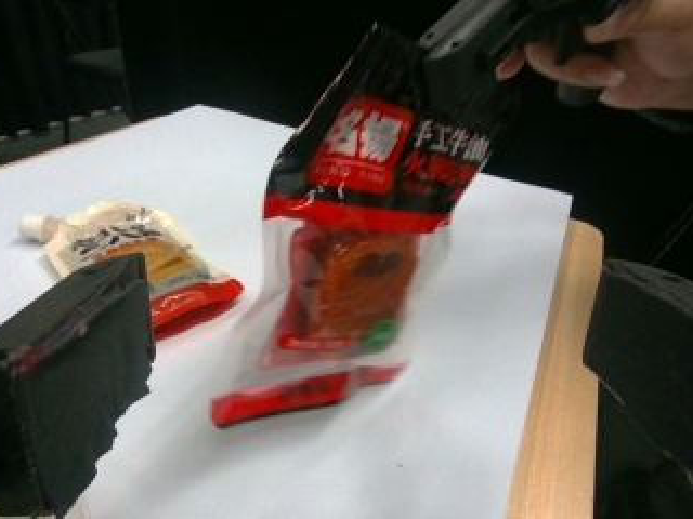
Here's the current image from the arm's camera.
the point at [191, 448] or the packet at [354, 232] farther away: The point at [191, 448]
sensor-to-point at [449, 470] distance: 224 millimeters
farther object (the point at [375, 388] | the point at [293, 318]): The point at [375, 388]
estimated depth of the point at [533, 411]: 285 millimeters
the point at [371, 228] observed depth: 183 millimeters
spatial distance the packet at [354, 232] to the point at [683, 414]: 124 millimeters
distance the point at [191, 448] to the point at [375, 388]: 101 millimeters
